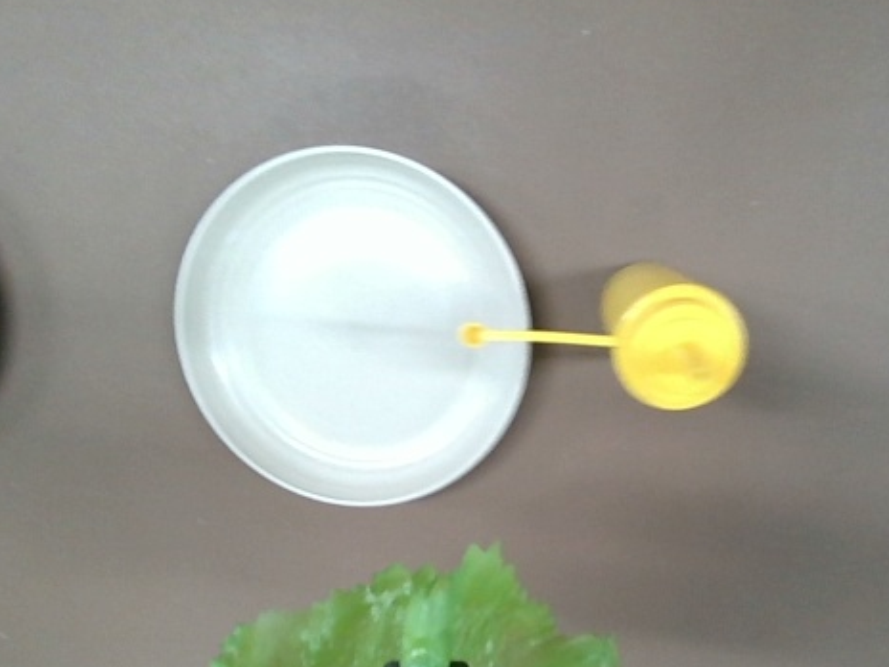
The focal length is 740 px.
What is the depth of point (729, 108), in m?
0.376
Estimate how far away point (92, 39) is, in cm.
40.7
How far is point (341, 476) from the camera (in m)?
0.442
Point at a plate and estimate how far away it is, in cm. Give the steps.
Position in the image: (334, 271)
Edges: (352, 148), (352, 505)
Apparent size = 505 − 148 = 357 px
True size ≈ 19.7 cm
Depth = focal length × true size ÷ apparent size = 740 × 19.7 ÷ 357 = 40.8 cm
